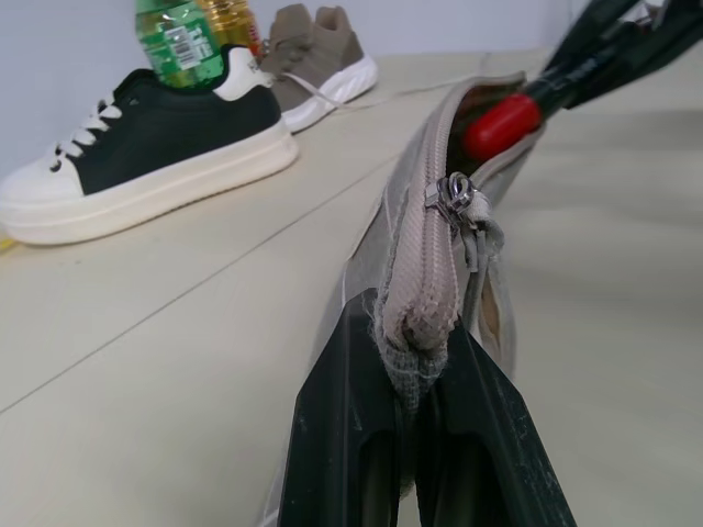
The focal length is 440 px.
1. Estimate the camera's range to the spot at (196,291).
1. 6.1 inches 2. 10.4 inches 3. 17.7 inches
2. 10.4 inches
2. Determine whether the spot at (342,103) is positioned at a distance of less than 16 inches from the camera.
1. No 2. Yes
1. No
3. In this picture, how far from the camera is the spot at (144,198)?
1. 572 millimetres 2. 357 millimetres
2. 357 millimetres
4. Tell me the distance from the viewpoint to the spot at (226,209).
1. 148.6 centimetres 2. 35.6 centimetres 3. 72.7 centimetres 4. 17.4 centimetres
2. 35.6 centimetres
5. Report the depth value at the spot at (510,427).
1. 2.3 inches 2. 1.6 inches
1. 2.3 inches
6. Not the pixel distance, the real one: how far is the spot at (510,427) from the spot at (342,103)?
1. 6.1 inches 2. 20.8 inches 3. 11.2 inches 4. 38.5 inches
2. 20.8 inches
